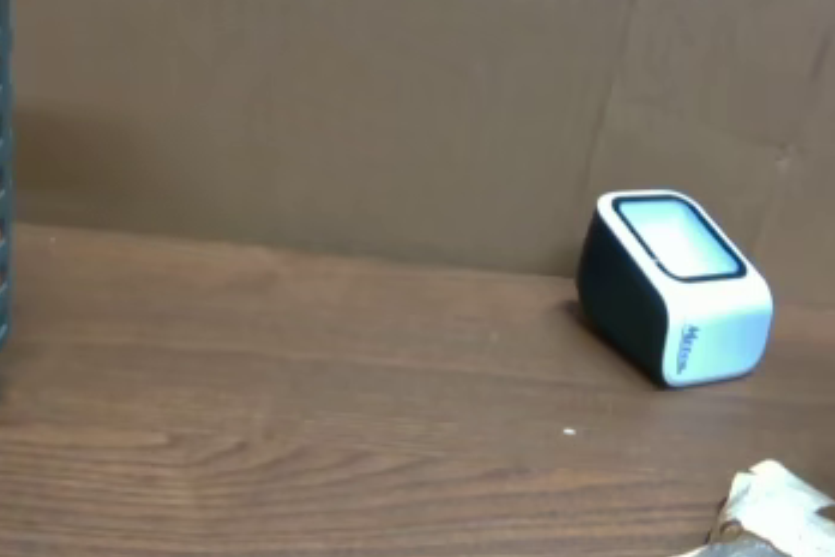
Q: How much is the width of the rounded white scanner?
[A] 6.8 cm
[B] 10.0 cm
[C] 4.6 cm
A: [B]
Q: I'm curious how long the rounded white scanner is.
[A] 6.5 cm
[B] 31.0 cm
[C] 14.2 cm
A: [C]
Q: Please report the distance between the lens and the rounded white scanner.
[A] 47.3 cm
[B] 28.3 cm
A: [A]
